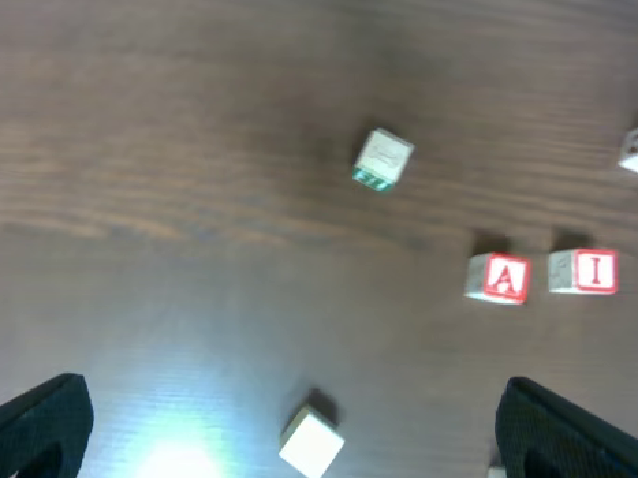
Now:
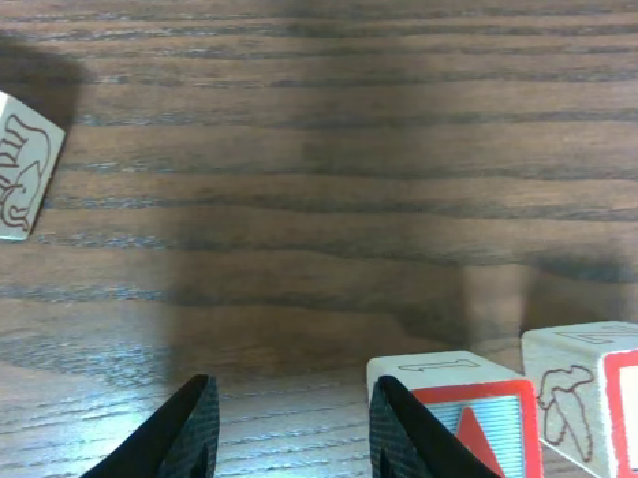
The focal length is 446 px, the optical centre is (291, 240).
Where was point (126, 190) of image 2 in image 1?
[414, 182]
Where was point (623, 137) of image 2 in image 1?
[592, 188]
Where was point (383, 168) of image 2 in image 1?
[503, 187]
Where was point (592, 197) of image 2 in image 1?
[578, 208]
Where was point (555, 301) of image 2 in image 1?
[561, 244]
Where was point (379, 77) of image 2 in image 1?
[504, 155]
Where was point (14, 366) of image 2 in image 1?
[372, 235]
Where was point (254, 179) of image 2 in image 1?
[458, 185]
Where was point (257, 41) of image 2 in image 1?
[463, 138]
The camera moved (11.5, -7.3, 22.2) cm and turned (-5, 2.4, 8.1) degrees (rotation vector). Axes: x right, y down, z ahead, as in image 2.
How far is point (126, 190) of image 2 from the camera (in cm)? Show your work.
Same point in image 1: (414, 182)
Lens distortion: small
Without the rotation = (414, 182) rotated by (5, -2.4, -8.1) degrees = (384, 127)
Shift in x = 384 − 126 = 258 px
Pixels from centre = 384 − 291 = 93 px
Depth = (focal length × move right − pixels from centre × move ahead) ÷ shift = (446 × 11.5 − 93 × 22.2) ÷ 258 = (5129 − 2064.6) ÷ 258 = 3064.4 ÷ 258 = 11.9 cm
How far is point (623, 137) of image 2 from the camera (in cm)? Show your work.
Same point in image 1: (592, 188)
Lens distortion: small
Without the rotation = (592, 188) rotated by (5, -2.4, -8.1) degrees = (558, 110)
Shift in x = 558 − 623 = -65 px
Pixels from centre = 558 − 291 = 267 px
Depth = (focal length × move right − pixels from centre × move ahead) ÷ shift = (446 × 11.5 − 267 × 22.2) ÷ (-65) = (5129 − 5927.4) ÷ (-65) = -798.4 ÷ (-65) = 12.3 cm
